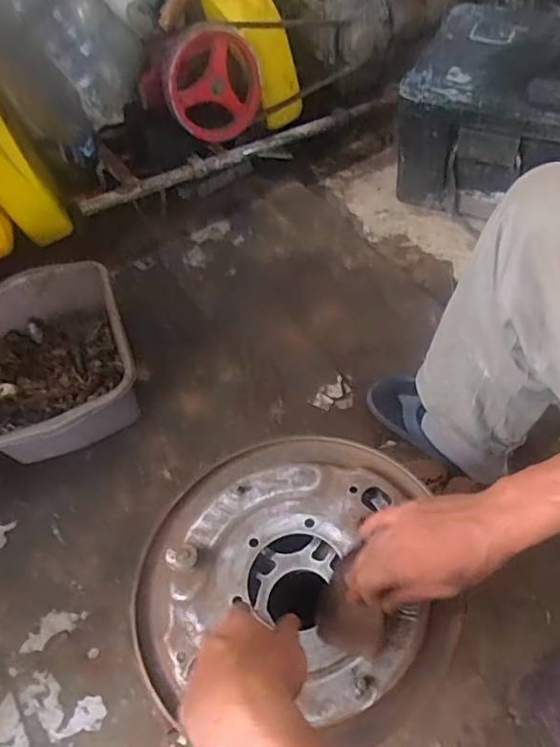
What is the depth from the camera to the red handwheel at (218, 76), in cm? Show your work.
Edge pixels: (210, 22), (210, 144)
Real size across the line of sight ≈ 22.6 cm
Apparent size = 144 − 22 = 122 px
Focal length ≈ 570 px
Distance = focal length × real size / apparent size = 570 × 22.6 / 122 = 105.6 cm
